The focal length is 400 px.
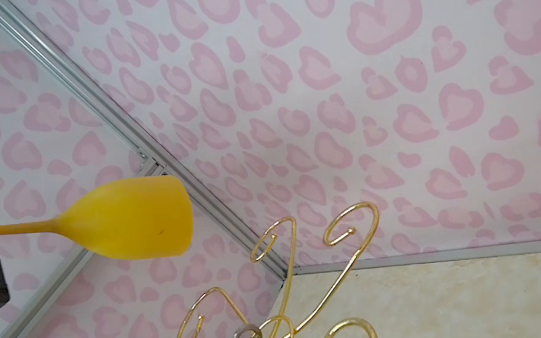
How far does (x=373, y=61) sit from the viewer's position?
518 mm

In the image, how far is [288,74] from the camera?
614 mm

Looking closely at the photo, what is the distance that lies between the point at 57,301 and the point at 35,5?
1.609 ft

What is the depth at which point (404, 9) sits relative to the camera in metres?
0.458

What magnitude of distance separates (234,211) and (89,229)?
1.930 ft

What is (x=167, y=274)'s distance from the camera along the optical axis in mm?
901

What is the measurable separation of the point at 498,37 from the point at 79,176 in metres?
0.766

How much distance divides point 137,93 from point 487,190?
0.657 m

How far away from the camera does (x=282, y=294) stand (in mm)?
940

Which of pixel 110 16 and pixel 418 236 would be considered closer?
pixel 418 236

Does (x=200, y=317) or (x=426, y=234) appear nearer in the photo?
(x=426, y=234)

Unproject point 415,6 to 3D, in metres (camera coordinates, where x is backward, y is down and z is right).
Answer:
(-0.448, -0.166, 0.164)

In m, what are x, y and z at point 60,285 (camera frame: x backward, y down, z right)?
(-0.766, 0.205, -0.370)

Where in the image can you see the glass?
(130, 218)

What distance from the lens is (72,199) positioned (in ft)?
2.748

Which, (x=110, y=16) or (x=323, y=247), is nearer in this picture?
(x=110, y=16)

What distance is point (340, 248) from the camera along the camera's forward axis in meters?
0.845

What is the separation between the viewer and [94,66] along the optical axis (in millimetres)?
852
